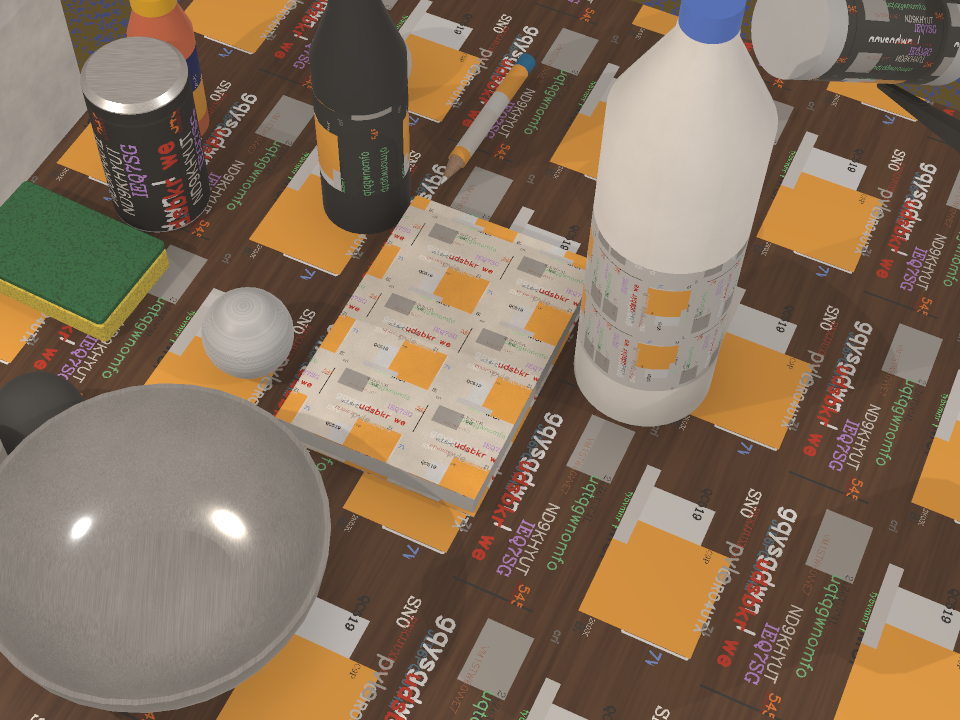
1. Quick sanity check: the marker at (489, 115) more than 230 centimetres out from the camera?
No
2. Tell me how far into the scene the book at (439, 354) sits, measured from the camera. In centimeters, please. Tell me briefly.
Looking through the camera, the book at (439, 354) is about 95.4 centimetres away.
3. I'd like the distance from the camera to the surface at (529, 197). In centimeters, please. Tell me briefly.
From where the picture was taken, the surface at (529, 197) is about 105.6 centimetres away.
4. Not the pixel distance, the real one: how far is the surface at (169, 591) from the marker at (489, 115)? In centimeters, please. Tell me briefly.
Taking depth into account, the surface at (169, 591) and the marker at (489, 115) are 40.9 centimetres apart.
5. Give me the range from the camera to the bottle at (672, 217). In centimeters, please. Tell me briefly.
The range from the camera to the bottle at (672, 217) is 78.8 centimetres.
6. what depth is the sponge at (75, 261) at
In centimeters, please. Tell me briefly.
The sponge at (75, 261) lies at roughly 98.4 centimetres from the camera.
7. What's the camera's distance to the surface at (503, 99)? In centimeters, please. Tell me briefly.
Measured from the camera, the surface at (503, 99) is 109.1 centimetres away.
